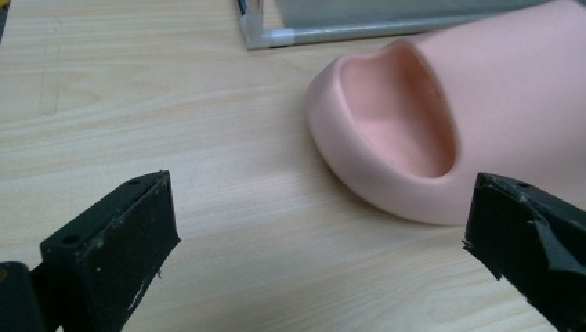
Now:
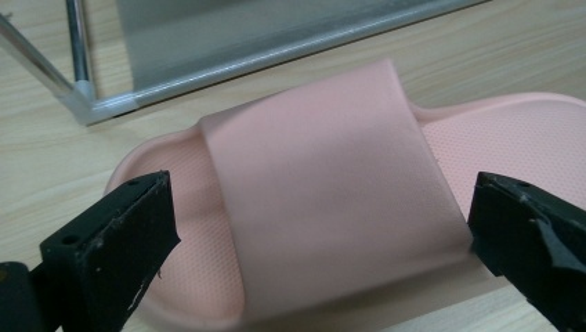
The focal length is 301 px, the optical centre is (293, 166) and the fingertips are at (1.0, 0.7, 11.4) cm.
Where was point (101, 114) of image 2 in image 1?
[266, 41]
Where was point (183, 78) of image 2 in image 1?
[333, 27]
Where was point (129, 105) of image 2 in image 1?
[289, 40]
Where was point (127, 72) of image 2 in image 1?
[278, 18]
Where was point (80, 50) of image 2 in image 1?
out of view
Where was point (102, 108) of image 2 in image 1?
[268, 37]
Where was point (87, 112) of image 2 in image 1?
[258, 37]
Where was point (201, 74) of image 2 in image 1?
[347, 27]
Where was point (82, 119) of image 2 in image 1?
[251, 42]
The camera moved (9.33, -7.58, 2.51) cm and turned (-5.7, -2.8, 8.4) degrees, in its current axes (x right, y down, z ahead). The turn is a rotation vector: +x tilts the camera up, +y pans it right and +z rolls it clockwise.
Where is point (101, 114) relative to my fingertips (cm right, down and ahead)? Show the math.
In image 1: (266, 41)
Lens distortion: small
With the camera's turn undone = (266, 41) rotated by (5.7, 2.8, -8.4) degrees = (259, 10)
Disparity in x = 259 − 101 = 158 px
Pixels from centre = 259 − 293 = -34 px
Depth = (focal length × move right − pixels from centre × move ahead) / disparity = (301 × 9.33 − (-34) × 2.51) / 158 = (2808.33 − (-85.34)) / 158 = 2893.67 / 158 = 18.3 cm
Right of the camera = (x − centre x) × depth / focal length = (101 − 293) × 18.3 / 301 = -11.7 cm
Down from the camera = (y − centre y) × depth / focal length = (114 − 166) × 18.3 / 301 = -3.2 cm
From the fingertips = (right, down, depth) − fingertips = (-11.7, -3.2, 18.3) − (1.0, 0.7, 11.4) = (-12.7, -3.9, 6.9) cm
Would closing now pinch that exact spot? no
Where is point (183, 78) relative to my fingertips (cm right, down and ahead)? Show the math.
In image 1: (333, 27)
Lens distortion: small
With the camera's turn undone = (333, 27) rotated by (5.7, 2.8, -8.4) degrees = (326, -18)
Disparity in x = 326 − 183 = 143 px
Pixels from centre = 326 − 293 = 33 px
Depth = (focal length × move right − pixels from centre × move ahead) / disparity = (301 × 9.33 − 33 × 2.51) / 143 = (2808.33 − 82.83) / 143 = 2725.5 / 143 = 19.1 cm
Right of the camera = (x − centre x) × depth / focal length = (183 − 293) × 19.1 / 301 = -7.0 cm
Down from the camera = (y − centre y) × depth / focal length = (78 − 166) × 19.1 / 301 = -5.6 cm
From the fingertips = (right, down, depth) − fingertips = (-7.0, -5.6, 19.1) − (1.0, 0.7, 11.4) = (-8.0, -6.3, 7.7) cm
Would closing now pinch that exact spot? no
